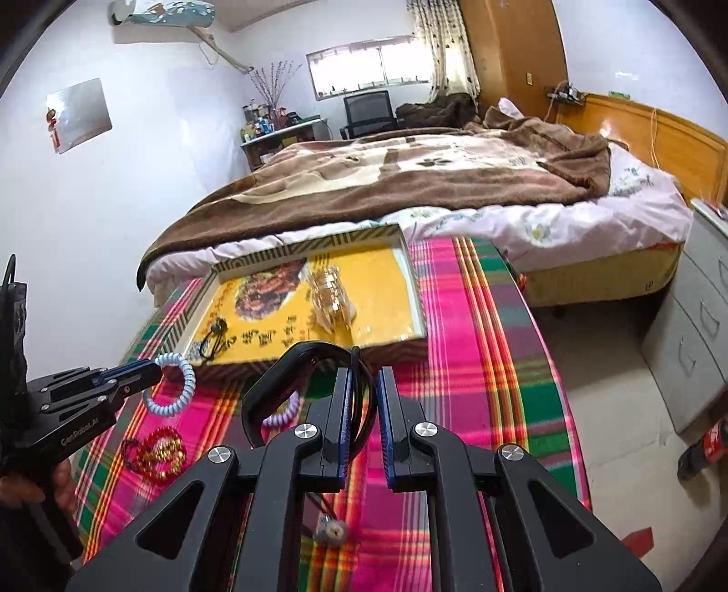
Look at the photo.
### Let me know the depth of point column 469, row 426. Report lengths in millimetres. Digits only.
195

### Given point column 247, row 110 and point column 572, row 232, return the one farther from the camera.
point column 247, row 110

### i need the depth for point column 596, row 349
Report lengths in millimetres. Digits only.
691

### Is point column 175, row 473 in front of point column 292, row 455, as seen from the camera? Answer yes or no.
No

### How far does the camera sit from point column 469, row 339, in millimetres? Digits only.
262

